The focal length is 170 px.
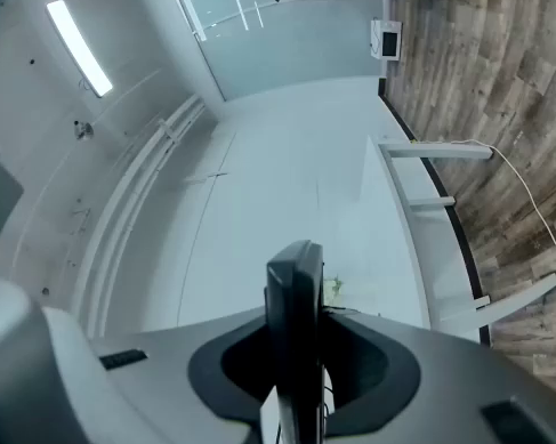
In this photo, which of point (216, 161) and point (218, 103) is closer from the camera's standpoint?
point (216, 161)

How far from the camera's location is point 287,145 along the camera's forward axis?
1.896 m

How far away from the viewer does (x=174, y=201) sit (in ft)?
6.901

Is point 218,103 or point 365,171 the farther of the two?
point 218,103

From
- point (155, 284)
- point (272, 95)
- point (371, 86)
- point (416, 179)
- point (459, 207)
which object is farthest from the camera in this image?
point (272, 95)

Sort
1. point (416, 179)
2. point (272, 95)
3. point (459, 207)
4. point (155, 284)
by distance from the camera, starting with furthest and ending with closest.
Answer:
point (272, 95), point (155, 284), point (416, 179), point (459, 207)

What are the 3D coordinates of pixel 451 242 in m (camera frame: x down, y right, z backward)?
(0.148, 1.163, -0.815)

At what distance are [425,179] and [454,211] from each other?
35.8 centimetres

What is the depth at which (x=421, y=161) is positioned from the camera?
116.9 centimetres

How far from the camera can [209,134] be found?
2.856 metres

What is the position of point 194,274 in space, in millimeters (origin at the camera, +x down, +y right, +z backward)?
(449, -727, -1423)

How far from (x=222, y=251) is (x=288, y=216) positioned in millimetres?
632

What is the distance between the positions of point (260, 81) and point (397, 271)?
3.018 m

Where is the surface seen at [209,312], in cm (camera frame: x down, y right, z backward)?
(67.6, -53.2, -120.9)

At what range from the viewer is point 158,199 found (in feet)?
7.380

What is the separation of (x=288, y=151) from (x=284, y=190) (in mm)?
575

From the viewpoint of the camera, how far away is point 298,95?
7.767 feet

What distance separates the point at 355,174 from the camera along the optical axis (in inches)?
54.55

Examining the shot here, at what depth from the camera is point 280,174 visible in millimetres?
1683

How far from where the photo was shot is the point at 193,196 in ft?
6.538

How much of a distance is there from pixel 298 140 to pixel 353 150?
0.654 m

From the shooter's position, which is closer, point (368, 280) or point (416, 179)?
point (368, 280)

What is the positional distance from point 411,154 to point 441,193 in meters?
0.711
